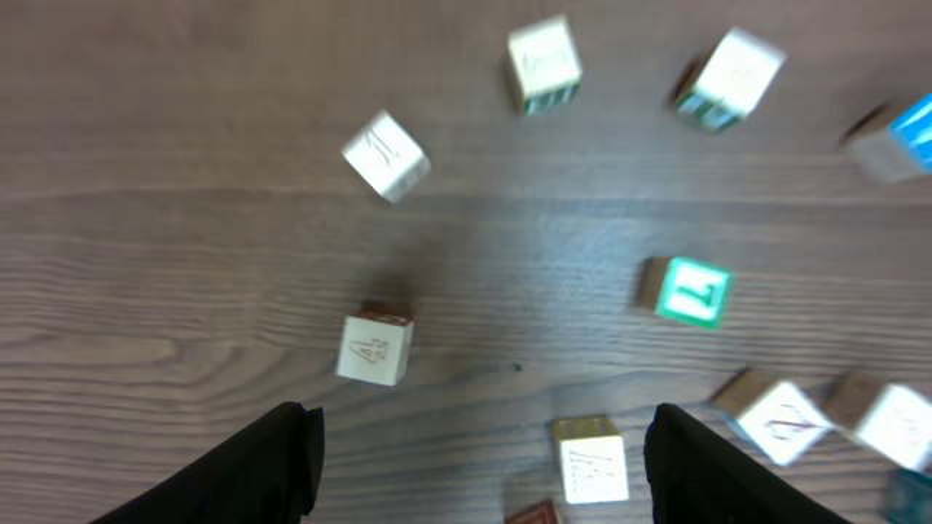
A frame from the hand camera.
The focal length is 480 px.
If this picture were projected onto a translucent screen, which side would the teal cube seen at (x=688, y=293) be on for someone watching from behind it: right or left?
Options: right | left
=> left
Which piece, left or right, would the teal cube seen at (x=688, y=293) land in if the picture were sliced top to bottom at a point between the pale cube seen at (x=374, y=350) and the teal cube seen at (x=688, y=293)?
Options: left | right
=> right
